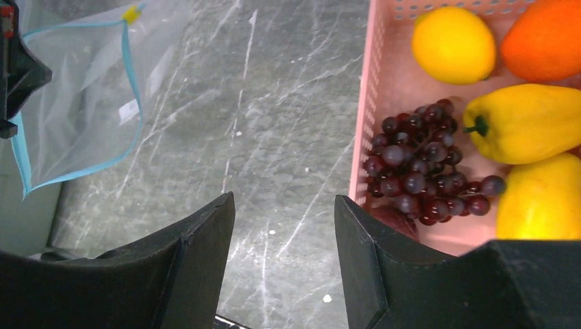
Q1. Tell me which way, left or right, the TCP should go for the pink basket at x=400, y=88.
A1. right

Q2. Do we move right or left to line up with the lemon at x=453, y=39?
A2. right

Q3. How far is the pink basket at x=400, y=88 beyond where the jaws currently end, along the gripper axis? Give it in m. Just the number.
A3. 0.207

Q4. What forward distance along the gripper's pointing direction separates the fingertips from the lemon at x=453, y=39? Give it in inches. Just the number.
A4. 7.3

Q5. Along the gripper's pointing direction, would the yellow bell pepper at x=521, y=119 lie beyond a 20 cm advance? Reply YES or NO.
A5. NO

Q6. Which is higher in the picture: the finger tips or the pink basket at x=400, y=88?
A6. the pink basket at x=400, y=88

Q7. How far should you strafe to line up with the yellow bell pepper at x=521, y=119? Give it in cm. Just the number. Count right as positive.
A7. 19.4

